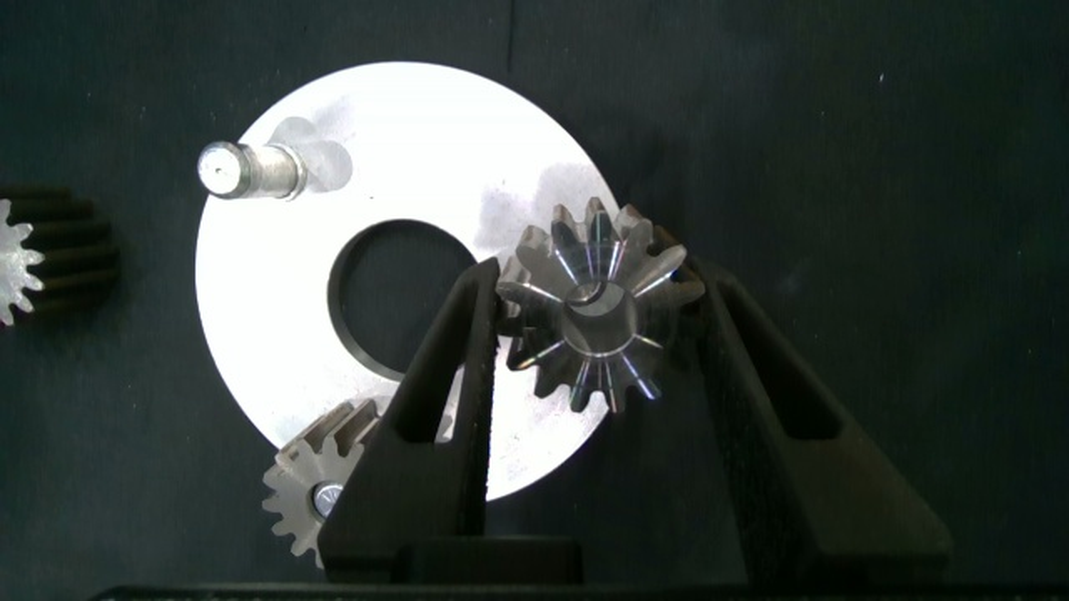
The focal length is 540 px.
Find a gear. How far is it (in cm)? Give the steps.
Location: (592, 292)
Edge pixels: (557, 386), (634, 210)
Span in the image = √((634 − 557)² + (386 − 210)²) = 192 px
Real span ≈ 3.9 cm
Distance = focal length × real span / span in the image = 540 × 3.9 / 192 = 11.0 cm
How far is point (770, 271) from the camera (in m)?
0.16
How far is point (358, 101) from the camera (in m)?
0.15
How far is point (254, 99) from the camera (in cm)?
16.1
